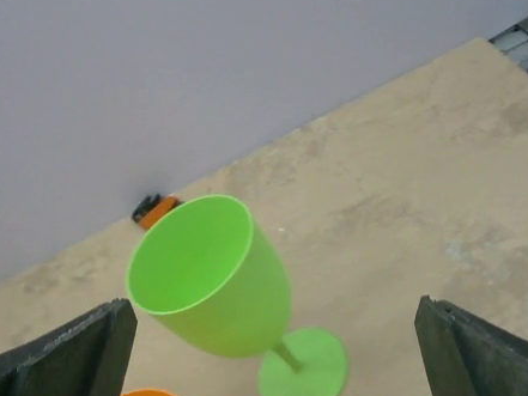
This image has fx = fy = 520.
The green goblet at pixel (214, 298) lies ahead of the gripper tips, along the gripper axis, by 2.7 inches.
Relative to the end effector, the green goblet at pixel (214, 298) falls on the left.
